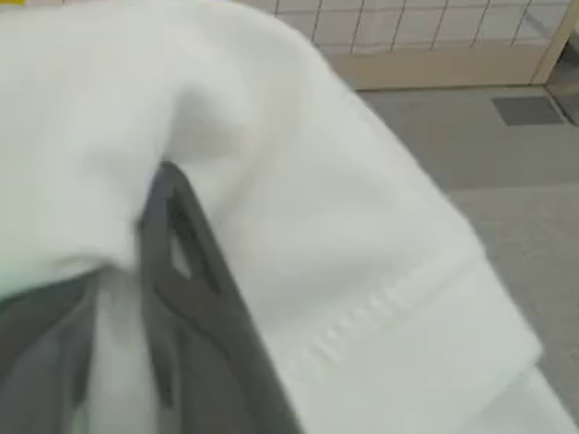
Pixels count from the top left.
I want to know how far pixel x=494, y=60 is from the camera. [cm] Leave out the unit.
99.4

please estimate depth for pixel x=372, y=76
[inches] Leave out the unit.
38.2

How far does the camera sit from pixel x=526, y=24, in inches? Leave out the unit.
37.5

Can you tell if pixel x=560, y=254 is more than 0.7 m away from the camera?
no

